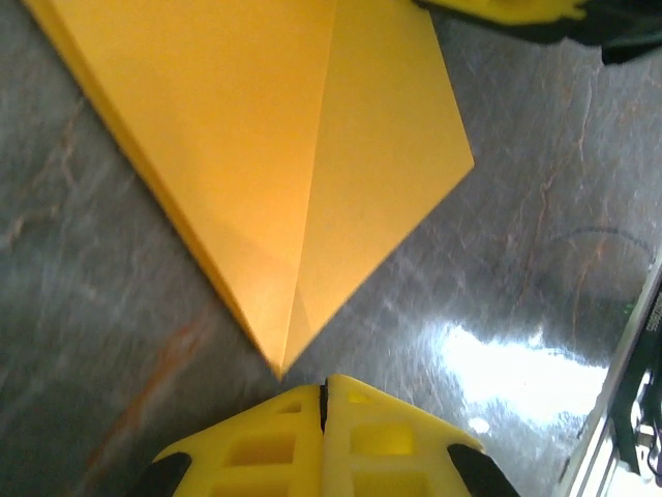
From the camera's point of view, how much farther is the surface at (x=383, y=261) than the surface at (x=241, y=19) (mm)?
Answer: 33 mm
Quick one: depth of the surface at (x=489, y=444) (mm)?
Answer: 155 mm
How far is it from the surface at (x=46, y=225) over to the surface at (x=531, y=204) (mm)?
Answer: 164 mm
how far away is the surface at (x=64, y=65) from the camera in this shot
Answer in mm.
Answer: 61 mm
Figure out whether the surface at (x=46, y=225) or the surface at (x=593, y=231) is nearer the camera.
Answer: The surface at (x=46, y=225)
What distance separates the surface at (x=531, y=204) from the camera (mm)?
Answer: 165 mm
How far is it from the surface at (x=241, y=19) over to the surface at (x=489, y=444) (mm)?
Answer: 163 mm
